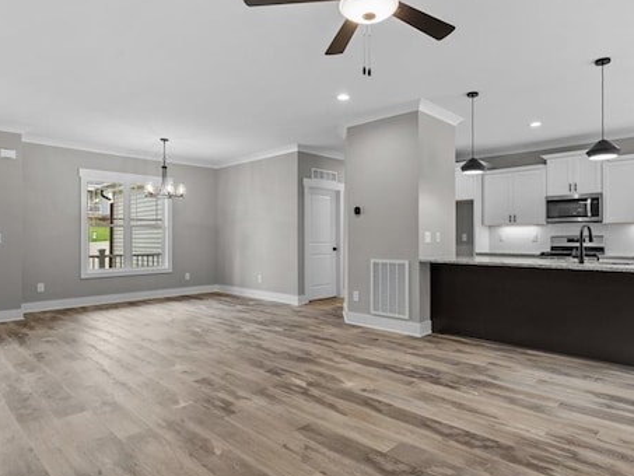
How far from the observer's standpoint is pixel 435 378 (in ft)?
11.0

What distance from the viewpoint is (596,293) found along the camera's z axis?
12.3 feet

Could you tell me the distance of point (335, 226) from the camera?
7998 mm

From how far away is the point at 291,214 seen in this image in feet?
23.8

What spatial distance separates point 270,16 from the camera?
2.95 meters

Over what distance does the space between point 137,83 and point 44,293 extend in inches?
172

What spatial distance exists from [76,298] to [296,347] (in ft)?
15.6

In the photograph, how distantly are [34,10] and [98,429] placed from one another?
2.93 meters

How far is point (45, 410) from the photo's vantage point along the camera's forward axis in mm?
2926

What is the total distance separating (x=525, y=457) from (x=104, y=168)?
25.2ft

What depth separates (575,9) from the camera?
107 inches

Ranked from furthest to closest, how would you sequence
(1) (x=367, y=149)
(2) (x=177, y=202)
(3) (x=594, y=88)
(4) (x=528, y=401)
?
(2) (x=177, y=202), (1) (x=367, y=149), (3) (x=594, y=88), (4) (x=528, y=401)

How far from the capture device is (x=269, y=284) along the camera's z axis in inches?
304

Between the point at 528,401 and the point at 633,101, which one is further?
the point at 633,101

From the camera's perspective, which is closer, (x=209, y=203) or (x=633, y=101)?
(x=633, y=101)

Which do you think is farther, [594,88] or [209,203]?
[209,203]

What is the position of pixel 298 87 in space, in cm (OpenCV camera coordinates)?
(-19, -165, 436)

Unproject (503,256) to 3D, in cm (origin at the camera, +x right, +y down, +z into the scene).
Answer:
(334, 34, 692)

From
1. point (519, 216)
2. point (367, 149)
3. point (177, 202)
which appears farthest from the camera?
point (177, 202)

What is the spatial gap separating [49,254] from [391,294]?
565 cm

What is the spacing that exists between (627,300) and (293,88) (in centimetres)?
398

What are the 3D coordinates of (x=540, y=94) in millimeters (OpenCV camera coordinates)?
(2547, -1630, 4340)

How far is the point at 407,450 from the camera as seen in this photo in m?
2.24
